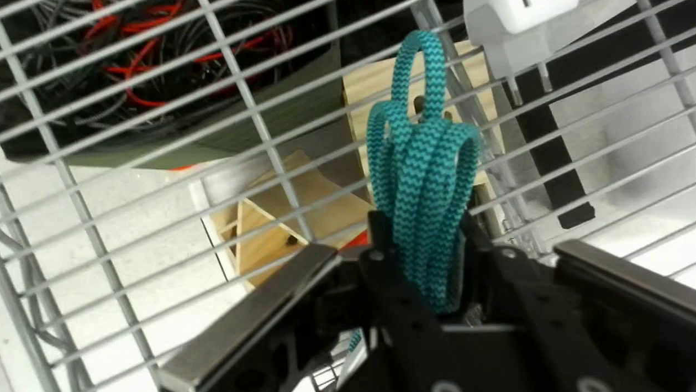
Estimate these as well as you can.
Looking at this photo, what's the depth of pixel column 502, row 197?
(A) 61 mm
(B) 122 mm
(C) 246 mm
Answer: C
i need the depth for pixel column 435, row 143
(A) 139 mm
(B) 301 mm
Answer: A
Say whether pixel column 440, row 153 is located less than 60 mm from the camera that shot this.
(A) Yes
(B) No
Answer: B
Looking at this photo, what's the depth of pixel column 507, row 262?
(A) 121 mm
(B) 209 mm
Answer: A
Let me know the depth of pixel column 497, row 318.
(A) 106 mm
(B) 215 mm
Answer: A
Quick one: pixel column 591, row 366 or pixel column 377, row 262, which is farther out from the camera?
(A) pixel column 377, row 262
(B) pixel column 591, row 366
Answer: A
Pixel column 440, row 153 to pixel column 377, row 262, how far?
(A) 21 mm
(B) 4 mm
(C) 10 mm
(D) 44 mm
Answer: D
